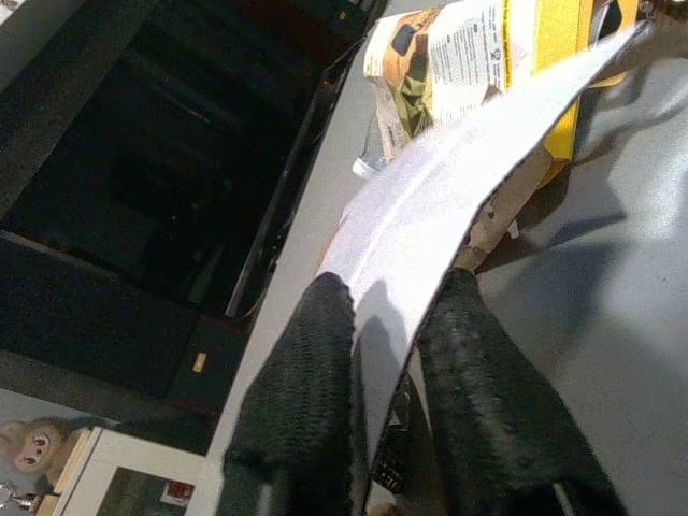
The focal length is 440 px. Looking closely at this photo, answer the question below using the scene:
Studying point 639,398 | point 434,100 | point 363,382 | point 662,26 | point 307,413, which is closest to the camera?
point 307,413

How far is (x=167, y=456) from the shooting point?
948 mm

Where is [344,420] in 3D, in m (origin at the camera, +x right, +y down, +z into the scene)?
(0.000, 0.024, 0.063)

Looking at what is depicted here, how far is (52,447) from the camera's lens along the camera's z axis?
3.342 ft

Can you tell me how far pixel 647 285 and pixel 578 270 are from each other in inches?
1.17

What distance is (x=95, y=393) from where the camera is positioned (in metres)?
1.030

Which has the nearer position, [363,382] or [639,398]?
[363,382]

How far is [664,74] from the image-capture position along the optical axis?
0.553 feet

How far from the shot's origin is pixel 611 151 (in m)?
0.178

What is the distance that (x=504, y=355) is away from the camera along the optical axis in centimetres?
6.7

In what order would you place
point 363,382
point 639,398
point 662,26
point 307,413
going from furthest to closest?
point 662,26
point 639,398
point 363,382
point 307,413

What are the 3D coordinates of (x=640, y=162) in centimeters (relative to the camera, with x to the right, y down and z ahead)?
(10.9, -3.5, 16.3)

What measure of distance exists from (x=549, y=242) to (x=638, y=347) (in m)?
0.064

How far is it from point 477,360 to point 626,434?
0.302 ft

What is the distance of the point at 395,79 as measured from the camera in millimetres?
271

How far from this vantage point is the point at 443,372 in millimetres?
69

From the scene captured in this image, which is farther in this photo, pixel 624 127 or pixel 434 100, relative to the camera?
pixel 434 100

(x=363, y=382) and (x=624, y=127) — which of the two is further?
(x=624, y=127)

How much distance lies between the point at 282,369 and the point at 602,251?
14.3 cm

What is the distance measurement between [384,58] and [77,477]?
104.3 cm

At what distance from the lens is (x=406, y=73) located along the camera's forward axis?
0.845 ft

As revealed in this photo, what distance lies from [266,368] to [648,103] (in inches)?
7.17

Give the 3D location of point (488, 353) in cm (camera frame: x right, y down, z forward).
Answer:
(2.1, 1.5, 6.7)
